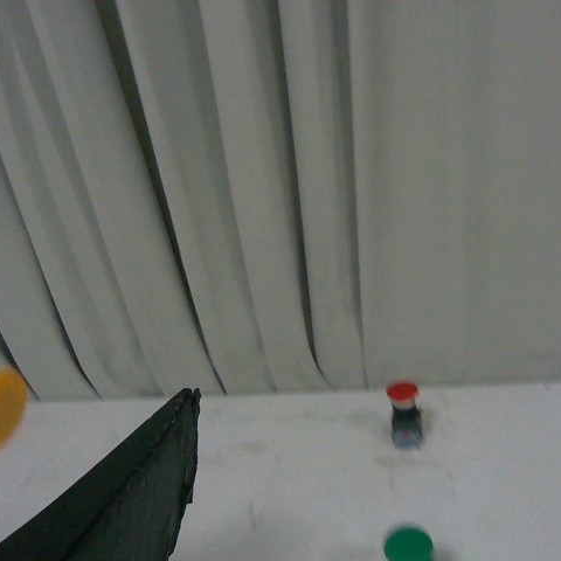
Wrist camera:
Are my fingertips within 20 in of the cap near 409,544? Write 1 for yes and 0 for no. 1
